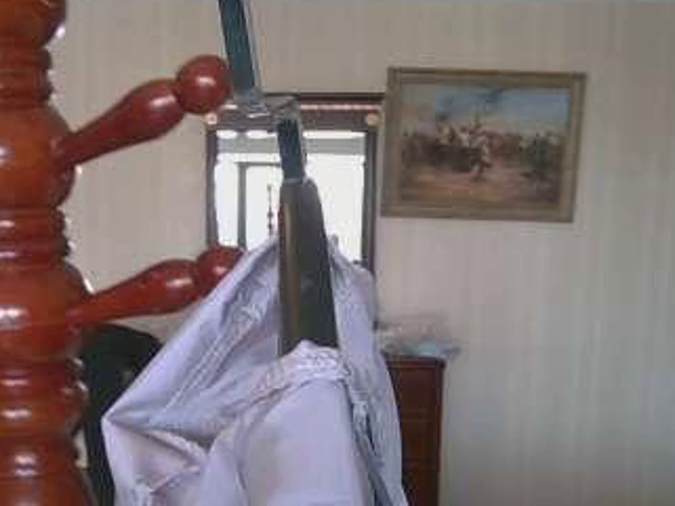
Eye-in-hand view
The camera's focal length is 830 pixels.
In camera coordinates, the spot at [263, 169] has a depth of 3.48 m.
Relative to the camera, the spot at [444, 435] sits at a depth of 3.69 m.
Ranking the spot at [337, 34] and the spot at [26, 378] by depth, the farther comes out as the spot at [337, 34].
